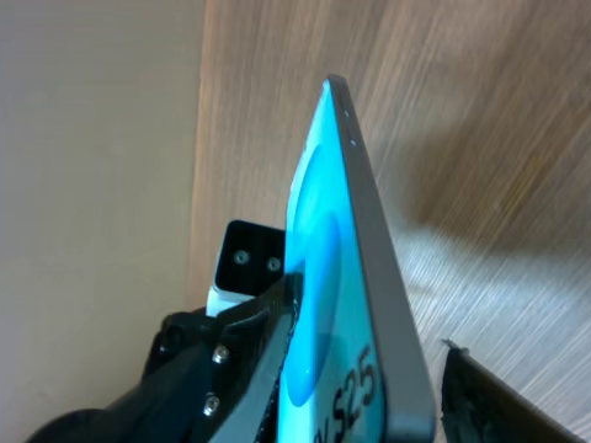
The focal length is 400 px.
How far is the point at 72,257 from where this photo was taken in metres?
0.537

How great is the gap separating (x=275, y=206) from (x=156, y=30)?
0.226 metres

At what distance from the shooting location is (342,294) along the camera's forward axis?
9.1 cm

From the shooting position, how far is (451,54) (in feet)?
0.872

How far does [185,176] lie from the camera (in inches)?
23.06

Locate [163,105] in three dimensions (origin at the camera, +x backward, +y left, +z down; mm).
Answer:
(-493, 158, -140)

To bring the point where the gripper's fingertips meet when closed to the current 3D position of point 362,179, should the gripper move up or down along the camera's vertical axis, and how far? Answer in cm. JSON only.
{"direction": "up", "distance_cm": 4.6}

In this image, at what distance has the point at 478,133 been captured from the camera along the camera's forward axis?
26.9 cm

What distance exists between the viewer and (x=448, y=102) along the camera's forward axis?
0.278 metres

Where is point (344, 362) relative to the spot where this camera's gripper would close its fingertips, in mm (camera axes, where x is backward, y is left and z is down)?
(12, -3, -5)

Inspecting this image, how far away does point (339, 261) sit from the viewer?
0.098 meters

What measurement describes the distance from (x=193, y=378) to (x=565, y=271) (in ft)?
0.866

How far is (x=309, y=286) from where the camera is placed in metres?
0.126

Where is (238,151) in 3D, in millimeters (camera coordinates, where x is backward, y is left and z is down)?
(-494, 68, -85)

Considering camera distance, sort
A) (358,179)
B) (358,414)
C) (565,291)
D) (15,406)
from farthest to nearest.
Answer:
(15,406), (565,291), (358,179), (358,414)

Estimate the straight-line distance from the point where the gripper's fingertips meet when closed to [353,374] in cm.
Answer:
2.1

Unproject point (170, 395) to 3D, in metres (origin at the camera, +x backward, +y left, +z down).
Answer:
(-0.071, 0.021, 0.030)

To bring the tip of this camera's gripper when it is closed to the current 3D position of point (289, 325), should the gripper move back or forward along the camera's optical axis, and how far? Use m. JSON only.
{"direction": "forward", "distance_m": 0.028}

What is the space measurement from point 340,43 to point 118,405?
0.327 m

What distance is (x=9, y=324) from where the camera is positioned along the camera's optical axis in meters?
0.532

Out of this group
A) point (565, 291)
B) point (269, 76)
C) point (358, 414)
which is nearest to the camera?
point (358, 414)

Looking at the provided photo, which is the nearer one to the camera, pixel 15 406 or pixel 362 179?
pixel 362 179

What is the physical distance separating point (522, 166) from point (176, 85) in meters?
0.398

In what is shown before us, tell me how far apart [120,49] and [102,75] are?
3.2cm

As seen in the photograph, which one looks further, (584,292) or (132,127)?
(132,127)

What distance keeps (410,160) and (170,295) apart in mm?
547

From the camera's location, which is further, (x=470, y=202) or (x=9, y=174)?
(x=9, y=174)
